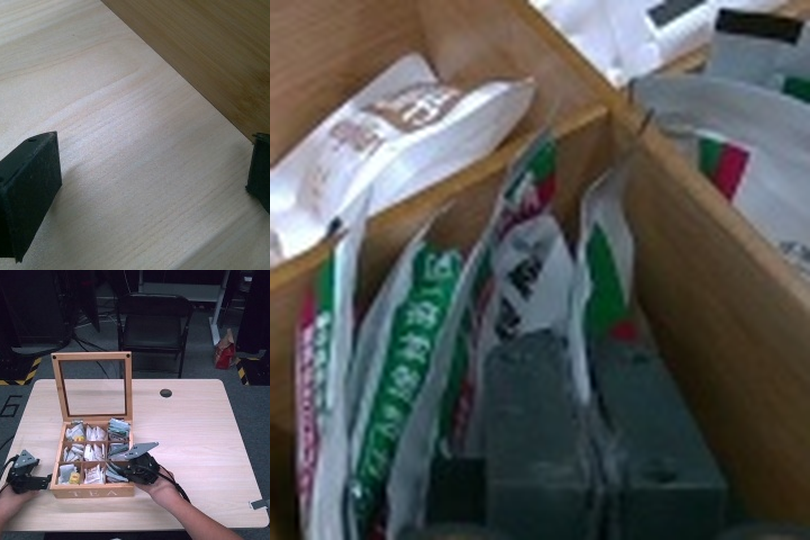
* **estimated depth of the upright sachets at (405, 364):** 11 cm
* **lens-to-pixel (807, 157) distance:** 12 cm
* **camera range to pixel (294, 339):** 12 cm
